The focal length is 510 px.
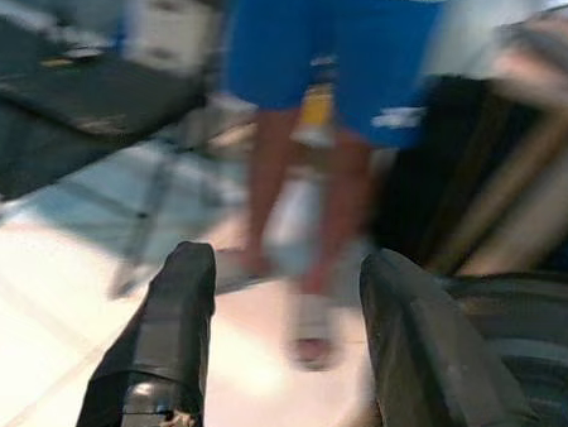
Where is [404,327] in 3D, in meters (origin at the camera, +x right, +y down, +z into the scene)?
(0.018, 0.018, 0.082)

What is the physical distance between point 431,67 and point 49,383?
2.859 ft

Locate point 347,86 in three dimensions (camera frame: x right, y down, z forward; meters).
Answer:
(0.102, -0.207, 0.849)

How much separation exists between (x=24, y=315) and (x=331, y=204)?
0.68 meters

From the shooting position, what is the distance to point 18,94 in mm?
967

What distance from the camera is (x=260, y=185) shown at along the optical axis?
1044 mm

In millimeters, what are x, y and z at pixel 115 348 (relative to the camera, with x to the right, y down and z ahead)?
(-28, 22, 81)

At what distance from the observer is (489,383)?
0.07m

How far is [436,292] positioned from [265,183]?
3.145 ft

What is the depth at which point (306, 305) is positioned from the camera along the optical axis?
115.7 cm

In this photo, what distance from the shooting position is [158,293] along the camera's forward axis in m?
0.09

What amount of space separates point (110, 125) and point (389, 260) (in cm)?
91.7

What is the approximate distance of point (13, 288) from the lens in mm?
1083

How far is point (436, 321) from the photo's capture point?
7.9 cm

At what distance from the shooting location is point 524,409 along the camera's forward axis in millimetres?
68

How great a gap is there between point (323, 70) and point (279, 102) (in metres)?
0.09

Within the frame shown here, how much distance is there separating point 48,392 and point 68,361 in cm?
6.8

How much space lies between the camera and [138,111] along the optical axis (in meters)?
0.98
